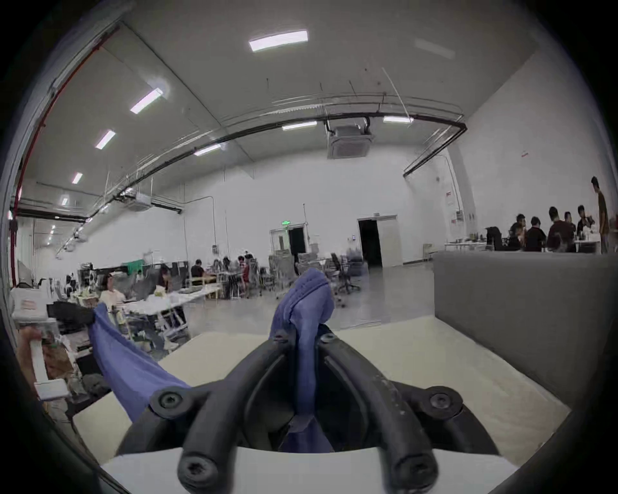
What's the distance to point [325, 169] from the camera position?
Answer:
I'd estimate 258.4in.
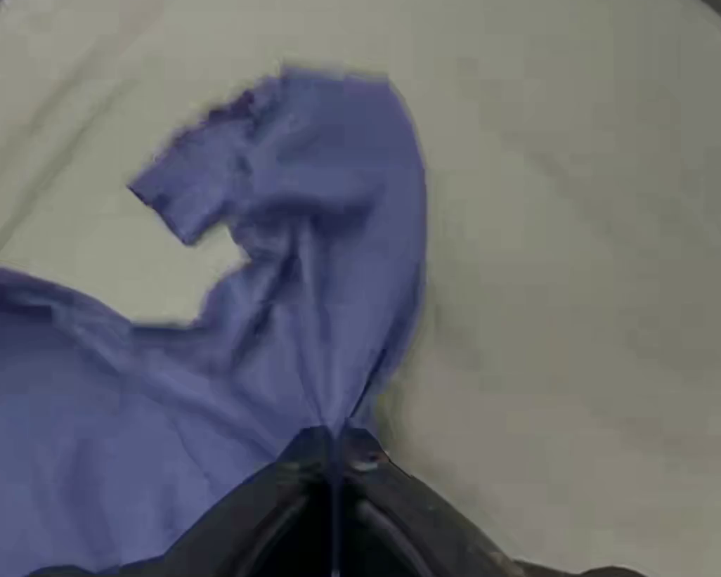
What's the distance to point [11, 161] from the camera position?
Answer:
I'd estimate 12.8in.
